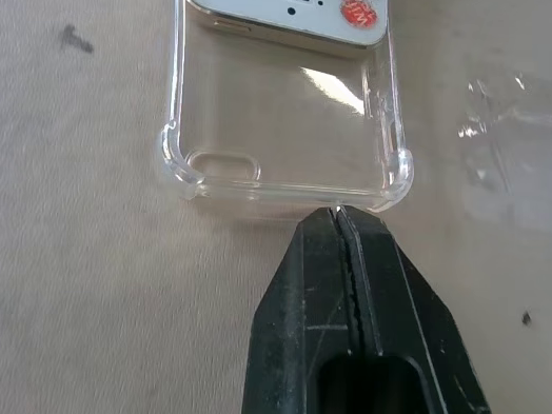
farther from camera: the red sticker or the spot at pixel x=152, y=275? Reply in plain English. the red sticker
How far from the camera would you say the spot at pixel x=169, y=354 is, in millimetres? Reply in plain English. Roughly 88 millimetres.
